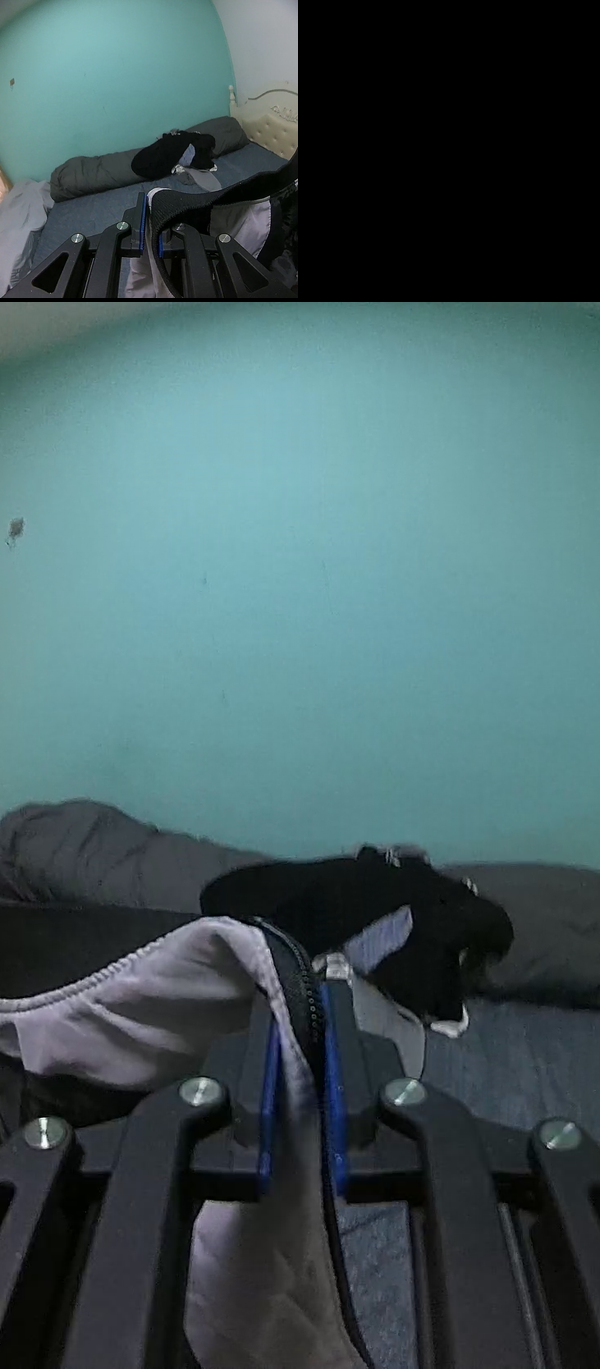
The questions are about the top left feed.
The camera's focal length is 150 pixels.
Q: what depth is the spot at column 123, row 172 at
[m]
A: About 1.095 meters
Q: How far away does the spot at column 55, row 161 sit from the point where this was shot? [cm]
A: About 111.0 centimeters
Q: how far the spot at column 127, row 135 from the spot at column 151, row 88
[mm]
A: About 462 millimeters
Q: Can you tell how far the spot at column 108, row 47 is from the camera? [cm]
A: About 96.6 centimeters
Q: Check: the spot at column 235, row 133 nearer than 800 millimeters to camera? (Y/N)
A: N
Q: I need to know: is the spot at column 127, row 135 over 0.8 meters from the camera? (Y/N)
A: Y
